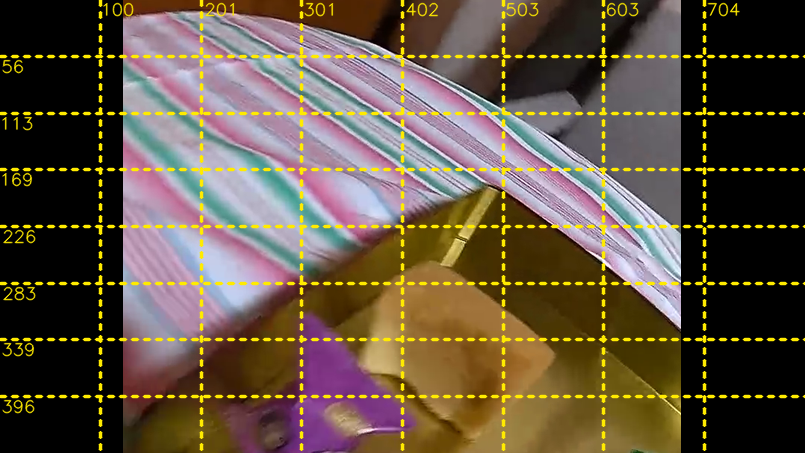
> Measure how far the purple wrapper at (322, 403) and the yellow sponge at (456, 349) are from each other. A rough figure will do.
Approximately 3 in.
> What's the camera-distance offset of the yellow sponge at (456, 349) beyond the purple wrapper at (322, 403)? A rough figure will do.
Approximately 2 in.
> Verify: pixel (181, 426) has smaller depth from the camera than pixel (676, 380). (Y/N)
Y.
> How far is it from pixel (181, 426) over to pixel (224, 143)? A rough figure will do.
Approximately 9 in.
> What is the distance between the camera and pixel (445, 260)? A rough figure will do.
Approximately 13 in.
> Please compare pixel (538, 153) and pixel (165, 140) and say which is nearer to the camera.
Pixel (165, 140).
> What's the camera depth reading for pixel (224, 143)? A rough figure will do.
Approximately 12 in.
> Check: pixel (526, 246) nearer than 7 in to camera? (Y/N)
N.
